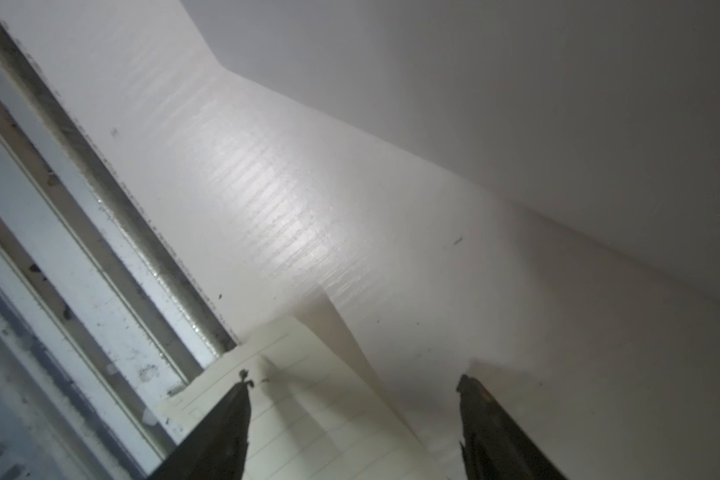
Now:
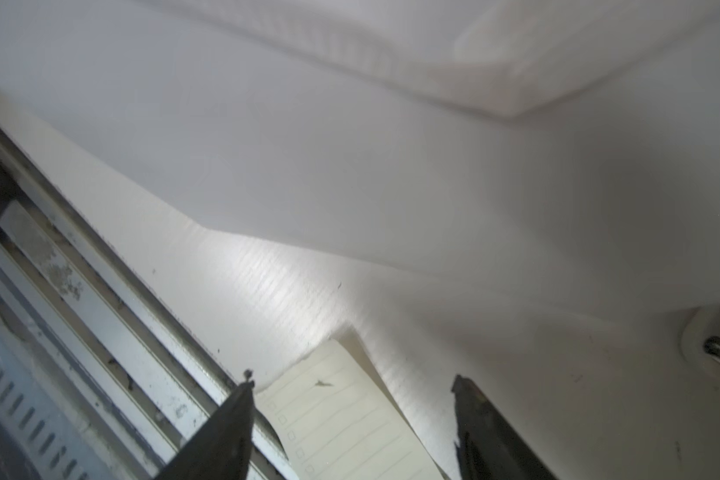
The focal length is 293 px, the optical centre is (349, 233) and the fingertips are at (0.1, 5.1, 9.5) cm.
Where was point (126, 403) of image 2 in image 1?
[57, 339]
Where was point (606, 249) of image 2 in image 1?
out of view
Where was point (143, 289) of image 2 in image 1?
[94, 161]
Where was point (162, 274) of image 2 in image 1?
[126, 141]
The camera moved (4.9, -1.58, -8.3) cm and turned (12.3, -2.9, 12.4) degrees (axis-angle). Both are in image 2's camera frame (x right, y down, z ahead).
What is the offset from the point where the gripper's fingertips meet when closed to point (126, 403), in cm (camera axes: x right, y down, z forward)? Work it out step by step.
Same point in image 1: (57, 339)
Lens distortion: small, but non-square pixels can throw off triangulation
Estimated depth ≈ 19.2 cm
Right of the camera ≈ -14.7 cm
Down from the camera ≈ 10.4 cm
From the fingertips = (right, down, depth) - fingertips = (-14.7, 10.4, 19.2) - (0.1, 5.1, 9.5) = (-14.8, 5.3, 9.7) cm
If I closed now, would that point be between the fingertips? no
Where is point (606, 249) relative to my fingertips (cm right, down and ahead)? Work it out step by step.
Same point in image 1: out of view, so can't triangulate
Estimated depth ≈ 16.0 cm
Right of the camera = (x - centre x) · depth / focal length = (606 - 349) · 16.0 / 293 = 14.0 cm
Down from the camera = (y - centre y) · depth / focal length = (249 - 233) · 16.0 / 293 = 0.9 cm
From the fingertips = (right, down, depth) - fingertips = (14.0, 0.9, 16.0) - (0.1, 5.1, 9.5) = (13.9, -4.2, 6.5) cm
If I closed now, would that point be between the fingertips? no
